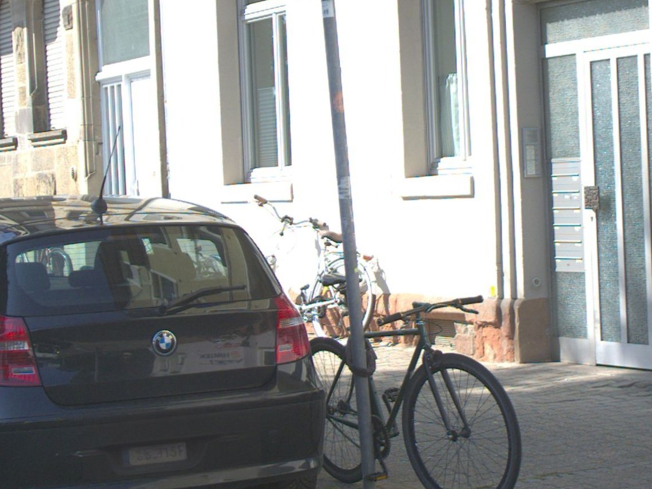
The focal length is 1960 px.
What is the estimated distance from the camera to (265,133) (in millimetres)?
17462

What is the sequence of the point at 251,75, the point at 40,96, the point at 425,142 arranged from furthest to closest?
the point at 40,96 > the point at 251,75 > the point at 425,142

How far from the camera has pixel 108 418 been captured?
290 inches

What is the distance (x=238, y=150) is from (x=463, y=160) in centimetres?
332

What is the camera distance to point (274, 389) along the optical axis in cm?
768

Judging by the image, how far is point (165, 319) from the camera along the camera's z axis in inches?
295

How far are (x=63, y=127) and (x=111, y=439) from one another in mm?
15224

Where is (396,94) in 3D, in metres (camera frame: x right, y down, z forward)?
(0.52, -1.11, 14.64)

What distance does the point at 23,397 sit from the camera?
7.41 metres

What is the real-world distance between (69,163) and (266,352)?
14.2 metres

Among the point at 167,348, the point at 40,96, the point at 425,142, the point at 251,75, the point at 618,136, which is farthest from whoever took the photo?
the point at 40,96

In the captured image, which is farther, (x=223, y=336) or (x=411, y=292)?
(x=411, y=292)

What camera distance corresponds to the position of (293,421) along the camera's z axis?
7713 mm

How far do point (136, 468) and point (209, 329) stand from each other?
60cm

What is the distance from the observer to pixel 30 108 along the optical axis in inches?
933

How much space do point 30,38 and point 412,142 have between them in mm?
10001

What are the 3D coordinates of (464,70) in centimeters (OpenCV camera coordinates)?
(103, -130, 1472)

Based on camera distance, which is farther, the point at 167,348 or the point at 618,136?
the point at 618,136

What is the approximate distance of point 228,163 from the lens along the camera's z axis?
57.7 feet

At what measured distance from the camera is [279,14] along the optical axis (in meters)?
17.1

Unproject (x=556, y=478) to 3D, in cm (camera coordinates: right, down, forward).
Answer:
(106, 107, 912)

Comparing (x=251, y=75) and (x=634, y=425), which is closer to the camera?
(x=634, y=425)

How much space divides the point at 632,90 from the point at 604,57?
14.7 inches
